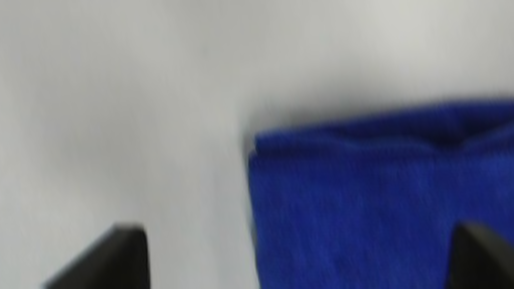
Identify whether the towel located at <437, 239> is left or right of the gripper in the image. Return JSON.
{"estimate": "right"}
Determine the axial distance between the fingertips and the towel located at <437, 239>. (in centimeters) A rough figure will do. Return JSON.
{"estimate_cm": 12}
